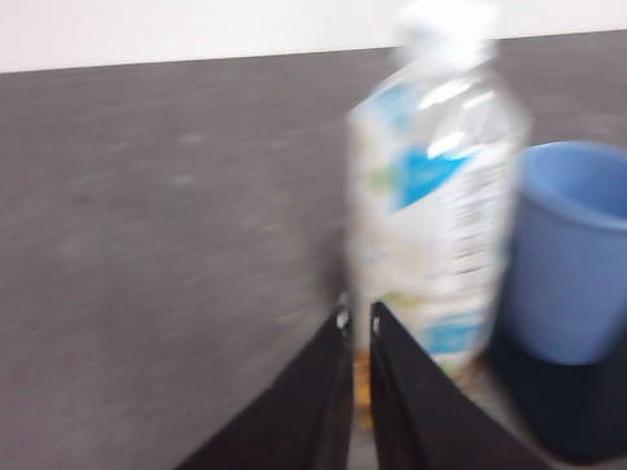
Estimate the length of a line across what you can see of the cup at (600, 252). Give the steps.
True size ≈ 12.4 cm
Endpoints: (586, 363), (615, 147)
Size in the image = √((615 − 586)² + (363 − 147)²) = 218 px
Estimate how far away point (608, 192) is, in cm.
34.3
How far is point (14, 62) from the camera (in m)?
0.638
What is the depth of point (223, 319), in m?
0.360
